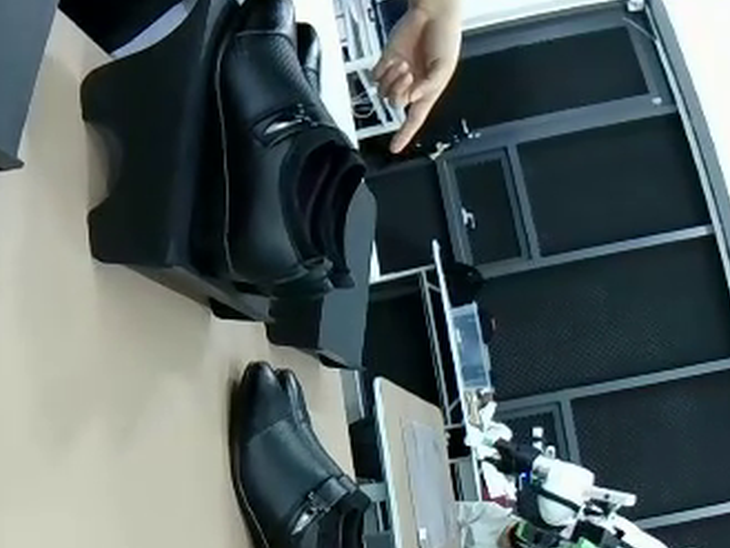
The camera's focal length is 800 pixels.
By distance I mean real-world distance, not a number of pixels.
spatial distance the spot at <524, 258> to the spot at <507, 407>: 0.93 m
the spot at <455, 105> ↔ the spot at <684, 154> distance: 1.52 m
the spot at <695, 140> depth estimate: 4.65 m
